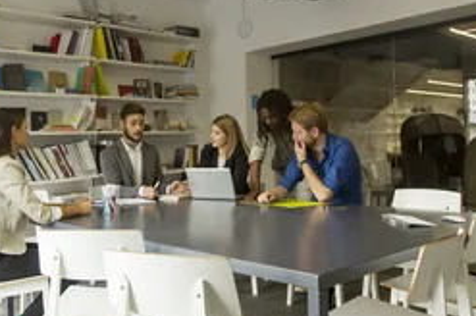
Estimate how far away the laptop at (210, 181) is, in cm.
314.4
